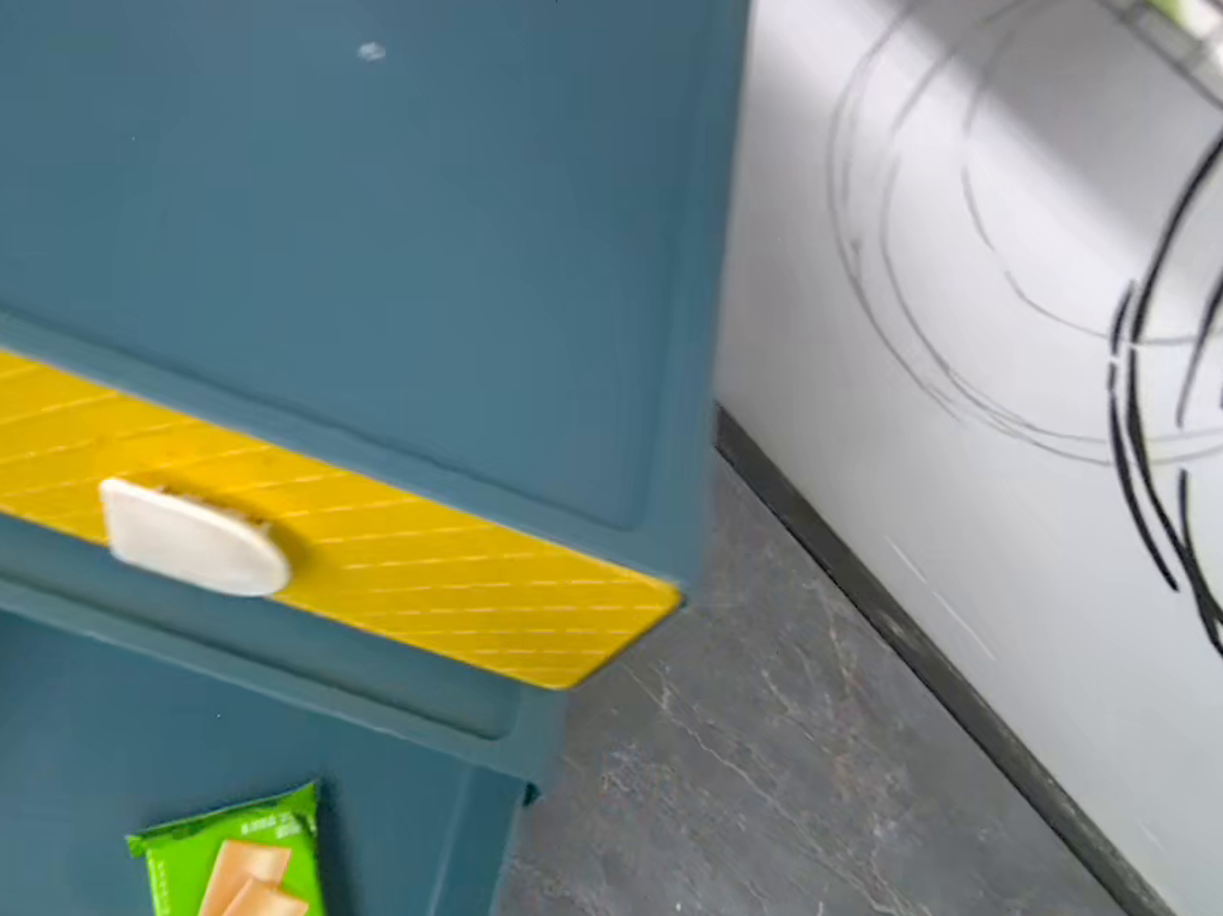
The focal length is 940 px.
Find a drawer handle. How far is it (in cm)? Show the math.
Location: (187, 542)
Edges: (106, 515), (290, 572)
Span in the image = √((290 - 106)² + (572 - 515)²) = 193 px
Real span ≈ 3.8 cm
Distance = focal length × real span / span in the image = 940 × 3.8 / 193 = 18.5 cm
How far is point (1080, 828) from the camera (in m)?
0.47
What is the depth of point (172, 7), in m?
0.21
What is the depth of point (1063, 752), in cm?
46.8
